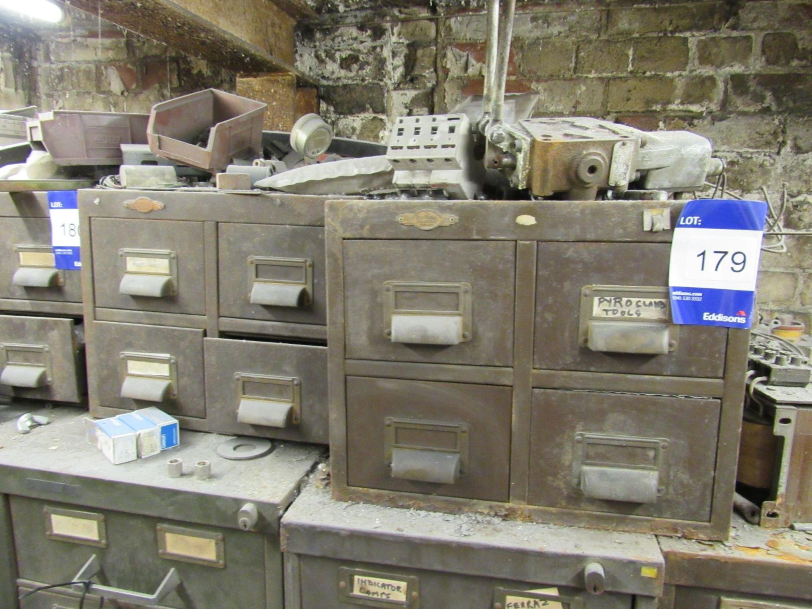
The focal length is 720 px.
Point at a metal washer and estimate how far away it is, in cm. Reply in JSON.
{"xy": [244, 448], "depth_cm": 95.0}
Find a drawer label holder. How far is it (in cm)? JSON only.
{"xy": [75, 526], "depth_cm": 89.9}
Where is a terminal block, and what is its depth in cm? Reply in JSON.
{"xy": [436, 155], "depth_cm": 77.3}
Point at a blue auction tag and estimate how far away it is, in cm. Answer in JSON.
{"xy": [715, 262], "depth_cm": 72.1}
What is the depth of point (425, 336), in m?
0.771
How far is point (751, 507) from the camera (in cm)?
81.2
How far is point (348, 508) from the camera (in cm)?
82.8
